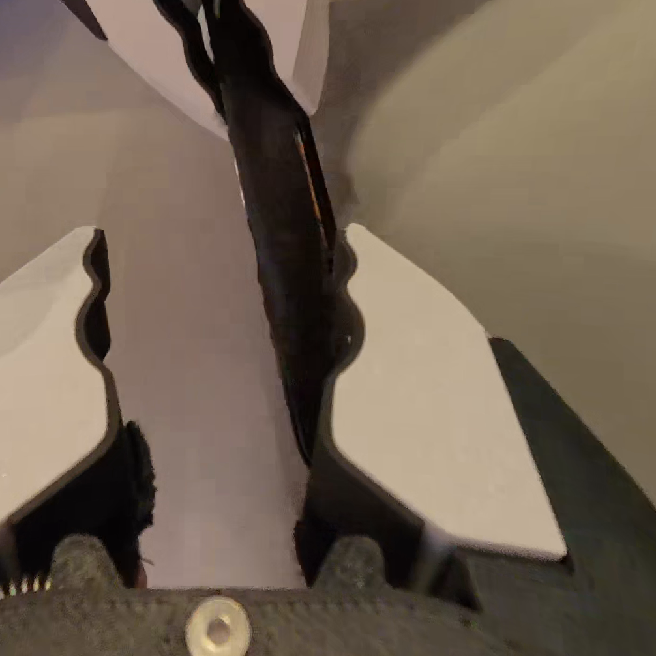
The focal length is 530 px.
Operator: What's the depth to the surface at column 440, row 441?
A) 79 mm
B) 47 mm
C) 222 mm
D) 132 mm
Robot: A
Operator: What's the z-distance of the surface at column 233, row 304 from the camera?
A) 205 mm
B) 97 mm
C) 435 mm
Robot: A
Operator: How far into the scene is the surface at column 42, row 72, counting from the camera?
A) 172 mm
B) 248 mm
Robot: B
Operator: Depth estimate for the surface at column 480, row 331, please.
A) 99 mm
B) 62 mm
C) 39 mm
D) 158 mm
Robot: A
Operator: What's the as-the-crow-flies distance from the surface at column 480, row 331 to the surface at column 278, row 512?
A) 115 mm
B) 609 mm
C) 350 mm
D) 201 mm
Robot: A
